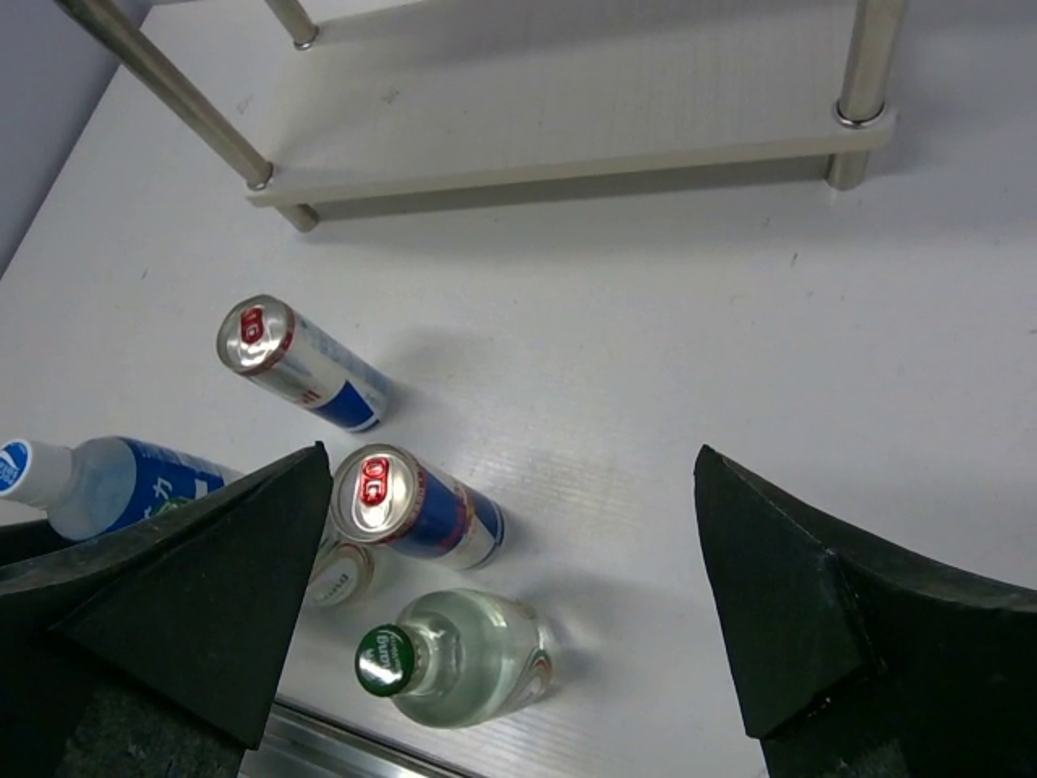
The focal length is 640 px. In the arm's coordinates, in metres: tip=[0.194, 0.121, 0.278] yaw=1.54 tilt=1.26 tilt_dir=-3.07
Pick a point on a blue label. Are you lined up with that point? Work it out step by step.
Blue label: pixel (17, 453)
Going straight down, the gripper lands at: (666, 569)
Error right in the picture ≈ -0.279 m
Error up in the picture ≈ 0.041 m
Picture right, in the arm's axes = (cos(yaw), sin(yaw)) = (cos(1.54), sin(1.54)) = (0.031, 1.000)
Picture up, in the arm's axes = (-sin(yaw), cos(yaw)) = (-1.000, 0.031)
Move = error right × picture right + error up × picture up = -0.279 × (0.031, 1.000) + 0.041 × (-1.000, 0.031) = (-0.050, -0.278) m
New position = tip + move = (0.194, 0.121) + (-0.050, -0.278) = (0.144, -0.157) m
Distance to move = √((-0.050)² + (-0.278)²) = 0.282 m
Lined up (within 0.02 m)? 0.282 ≥ 0.02, so no
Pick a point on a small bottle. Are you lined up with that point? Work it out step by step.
Small bottle: pixel (462, 657)
Going straight down, the gripper lands at: (666, 569)
Error right in the picture ≈ -0.074 m
Error up in the picture ≈ -0.047 m
Picture right, in the arm's axes = (cos(yaw), sin(yaw)) = (cos(1.54), sin(1.54)) = (0.031, 1.000)
Picture up, in the arm's axes = (-sin(yaw), cos(yaw)) = (-1.000, 0.031)
Move = error right × picture right + error up × picture up = -0.074 × (0.031, 1.000) + (-0.047) × (-1.000, 0.031) = (0.045, -0.075) m
New position = tip + move = (0.194, 0.121) + (0.045, -0.075) = (0.239, 0.046) m
Distance to move = √(0.045² + (-0.075)²) = 0.087 m
Lined up (within 0.02 m)? 0.087 ≥ 0.02, so no
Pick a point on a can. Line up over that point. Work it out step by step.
Can: pixel (268, 341)
Going straight down, the gripper lands at: (666, 569)
Error right in the picture ≈ -0.210 m
Error up in the picture ≈ 0.125 m
Picture right, in the arm's axes = (cos(yaw), sin(yaw)) = (cos(1.54), sin(1.54)) = (0.031, 1.000)
Picture up, in the arm's axes = (-sin(yaw), cos(yaw)) = (-1.000, 0.031)
Move = error right × picture right + error up × picture up = -0.210 × (0.031, 1.000) + 0.125 × (-1.000, 0.031) = (-0.132, -0.206) m
New position = tip + move = (0.194, 0.121) + (-0.132, -0.206) = (0.062, -0.085) m
Distance to move = √((-0.132)² + (-0.206)²) = 0.245 m
Lined up already (within 0.02 m)? 0.245 ≥ 0.02, so no
